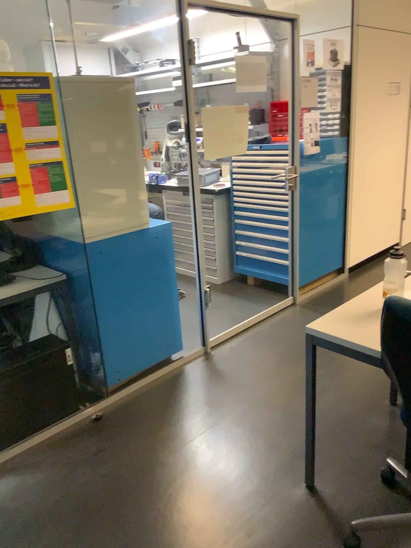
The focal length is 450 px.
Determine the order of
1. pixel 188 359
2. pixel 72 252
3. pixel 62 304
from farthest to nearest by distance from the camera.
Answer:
pixel 188 359, pixel 62 304, pixel 72 252

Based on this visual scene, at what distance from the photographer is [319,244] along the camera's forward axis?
3.93m

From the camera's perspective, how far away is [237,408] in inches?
95.5

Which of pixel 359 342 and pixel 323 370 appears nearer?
pixel 359 342

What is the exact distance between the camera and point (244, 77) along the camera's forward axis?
289 centimetres

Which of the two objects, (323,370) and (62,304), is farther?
(323,370)

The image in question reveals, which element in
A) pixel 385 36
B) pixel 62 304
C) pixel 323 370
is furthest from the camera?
pixel 385 36

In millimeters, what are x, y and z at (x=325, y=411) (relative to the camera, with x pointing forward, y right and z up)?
(2348, 624, -739)

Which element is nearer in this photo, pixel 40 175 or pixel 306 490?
pixel 306 490

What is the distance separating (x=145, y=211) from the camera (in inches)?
101

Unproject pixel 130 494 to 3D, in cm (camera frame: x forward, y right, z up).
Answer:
(190, -31, -95)

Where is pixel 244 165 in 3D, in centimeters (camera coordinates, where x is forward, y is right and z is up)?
(386, 34, 88)

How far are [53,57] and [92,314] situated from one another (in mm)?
1292

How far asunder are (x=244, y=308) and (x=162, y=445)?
168 centimetres

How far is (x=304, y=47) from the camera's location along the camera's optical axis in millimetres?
3260

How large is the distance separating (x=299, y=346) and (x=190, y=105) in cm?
170

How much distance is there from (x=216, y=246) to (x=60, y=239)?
216cm

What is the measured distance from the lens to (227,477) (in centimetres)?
197

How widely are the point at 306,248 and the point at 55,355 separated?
226 centimetres

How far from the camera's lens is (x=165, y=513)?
5.92 feet

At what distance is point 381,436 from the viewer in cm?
210

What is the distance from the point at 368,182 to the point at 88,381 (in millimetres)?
3118

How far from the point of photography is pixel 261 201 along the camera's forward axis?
12.5 ft
